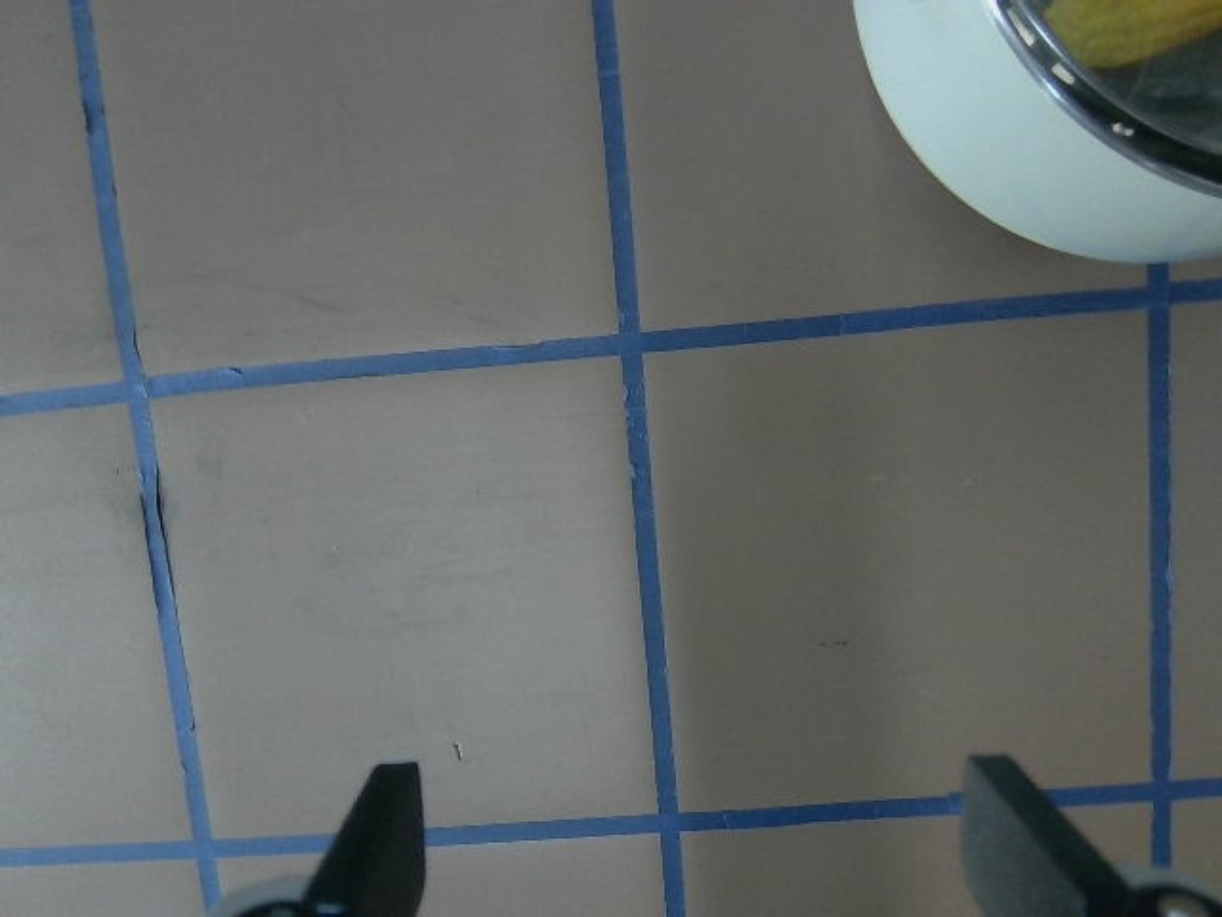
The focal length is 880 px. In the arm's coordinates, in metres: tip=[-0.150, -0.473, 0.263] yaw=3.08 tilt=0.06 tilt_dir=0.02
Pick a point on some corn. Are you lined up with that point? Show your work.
Corn: pixel (1104, 33)
Where the gripper would land: (673, 521)
Error right in the picture ≈ 0.158 m
Error up in the picture ≈ 0.193 m
Picture right, in the arm's axes = (cos(yaw), sin(yaw)) = (cos(3.08), sin(3.08)) = (-0.998, 0.062)
Picture up, in the arm's axes = (-sin(yaw), cos(yaw)) = (-0.062, -0.998)
Move = error right × picture right + error up × picture up = 0.158 × (-0.998, 0.062) + 0.193 × (-0.062, -0.998) = (-0.170, -0.183) m
Target = tip + move = (-0.150, -0.473) + (-0.170, -0.183) = (-0.320, -0.656) m
Distance to move = √((-0.170)² + (-0.183)²) = 0.250 m
Lined up (within 0.02 m)? 0.250 ≥ 0.02, so no
